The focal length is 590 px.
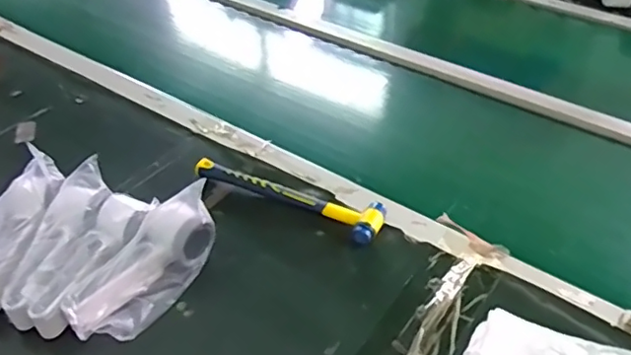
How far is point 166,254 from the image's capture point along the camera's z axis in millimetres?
610

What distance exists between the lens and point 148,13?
1.385m

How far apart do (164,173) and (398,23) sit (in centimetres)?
138.8

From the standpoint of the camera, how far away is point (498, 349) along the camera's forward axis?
1.617 ft

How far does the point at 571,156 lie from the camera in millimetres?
794

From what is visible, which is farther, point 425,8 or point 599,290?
point 425,8

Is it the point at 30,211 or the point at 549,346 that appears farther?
the point at 30,211

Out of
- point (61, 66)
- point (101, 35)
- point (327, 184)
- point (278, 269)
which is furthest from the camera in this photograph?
point (101, 35)

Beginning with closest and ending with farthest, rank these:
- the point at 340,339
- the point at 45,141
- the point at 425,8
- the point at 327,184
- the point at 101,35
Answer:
the point at 340,339, the point at 327,184, the point at 45,141, the point at 101,35, the point at 425,8

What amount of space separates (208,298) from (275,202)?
0.451ft

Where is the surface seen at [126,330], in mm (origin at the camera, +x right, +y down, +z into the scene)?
(-185, 150, 574)

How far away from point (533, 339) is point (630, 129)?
474mm

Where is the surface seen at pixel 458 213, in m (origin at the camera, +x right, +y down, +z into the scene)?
(0.173, 0.043, 0.708)

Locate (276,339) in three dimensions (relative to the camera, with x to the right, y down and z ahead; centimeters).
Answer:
(-4.1, 16.9, 60.9)

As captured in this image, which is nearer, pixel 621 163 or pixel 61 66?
pixel 621 163

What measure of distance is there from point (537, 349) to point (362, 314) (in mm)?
176

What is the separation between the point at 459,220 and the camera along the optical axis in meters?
0.703

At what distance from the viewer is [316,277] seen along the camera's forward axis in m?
0.638

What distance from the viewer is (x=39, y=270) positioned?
0.571 metres

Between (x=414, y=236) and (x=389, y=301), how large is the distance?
0.319 ft

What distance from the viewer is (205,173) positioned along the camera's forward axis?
0.739m

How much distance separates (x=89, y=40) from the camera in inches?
63.19
